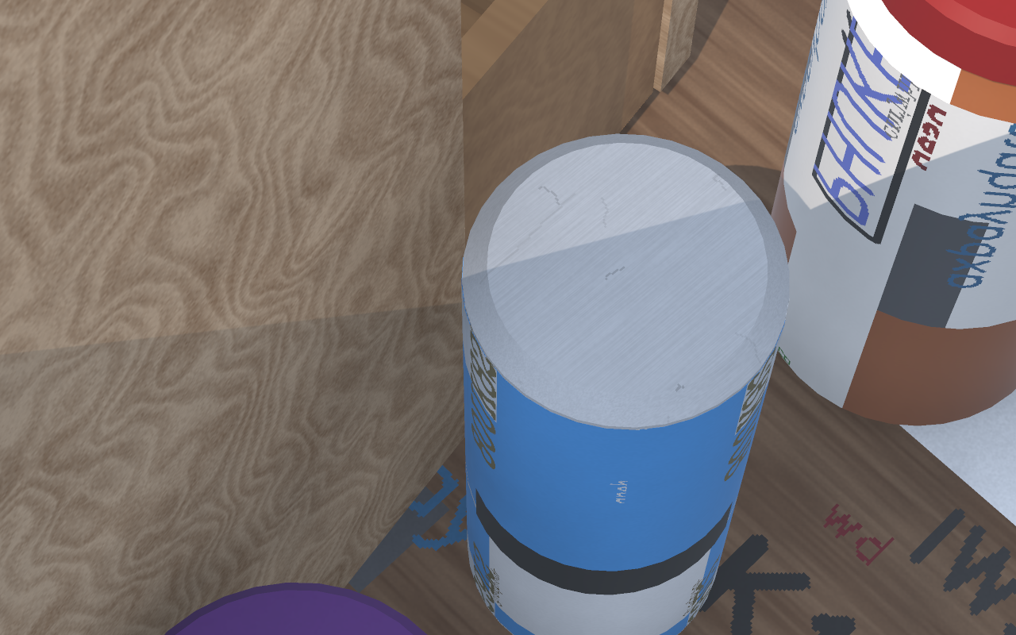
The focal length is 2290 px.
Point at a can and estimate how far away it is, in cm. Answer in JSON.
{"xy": [613, 381], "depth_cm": 35.8}
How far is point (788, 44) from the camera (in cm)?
54.3
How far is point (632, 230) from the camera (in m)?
0.370
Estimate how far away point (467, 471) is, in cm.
43.3
